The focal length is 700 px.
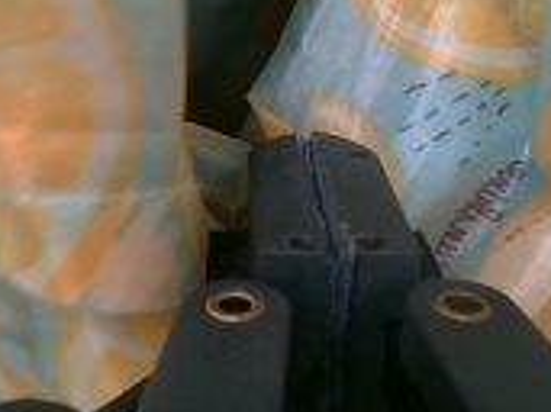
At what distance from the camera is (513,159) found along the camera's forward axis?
0.410 ft

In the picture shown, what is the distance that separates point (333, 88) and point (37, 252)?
6.9cm

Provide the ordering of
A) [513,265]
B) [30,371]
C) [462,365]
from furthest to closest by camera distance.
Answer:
[513,265], [30,371], [462,365]

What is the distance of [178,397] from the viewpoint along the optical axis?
0.200ft

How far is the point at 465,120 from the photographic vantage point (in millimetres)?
125

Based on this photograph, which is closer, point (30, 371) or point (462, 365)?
point (462, 365)

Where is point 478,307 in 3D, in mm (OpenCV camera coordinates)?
(21, 11, 76)

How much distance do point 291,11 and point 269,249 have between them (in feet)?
0.248

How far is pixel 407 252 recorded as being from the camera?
82mm

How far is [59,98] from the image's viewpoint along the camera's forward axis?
8.1 centimetres

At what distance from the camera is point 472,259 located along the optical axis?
12.5cm

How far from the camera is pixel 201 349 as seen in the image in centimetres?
6.7

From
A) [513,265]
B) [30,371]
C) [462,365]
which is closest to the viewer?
[462,365]

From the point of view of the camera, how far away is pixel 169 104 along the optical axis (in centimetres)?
9.0

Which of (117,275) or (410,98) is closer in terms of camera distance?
(117,275)

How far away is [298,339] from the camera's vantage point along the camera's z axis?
8.3cm

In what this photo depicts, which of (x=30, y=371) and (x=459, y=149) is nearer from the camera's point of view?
(x=30, y=371)

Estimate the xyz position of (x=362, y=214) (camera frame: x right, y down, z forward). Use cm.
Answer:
(1.1, 0.1, 8.8)

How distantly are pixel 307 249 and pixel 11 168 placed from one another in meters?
0.036

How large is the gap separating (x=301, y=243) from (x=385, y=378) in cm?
1.8

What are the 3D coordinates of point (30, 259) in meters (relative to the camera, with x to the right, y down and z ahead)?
(-0.030, 0.006, 0.084)

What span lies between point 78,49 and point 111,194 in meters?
0.018
